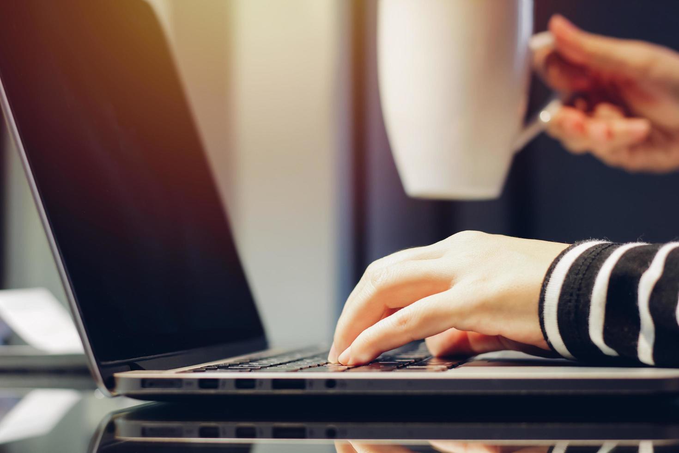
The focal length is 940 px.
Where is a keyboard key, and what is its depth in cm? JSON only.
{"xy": [439, 362], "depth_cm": 35.9}
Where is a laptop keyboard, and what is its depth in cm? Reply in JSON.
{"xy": [322, 364], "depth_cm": 34.7}
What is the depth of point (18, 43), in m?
0.344
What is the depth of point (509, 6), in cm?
48.2
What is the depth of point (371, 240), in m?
0.788
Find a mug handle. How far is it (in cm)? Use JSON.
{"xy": [550, 105], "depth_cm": 62.2}
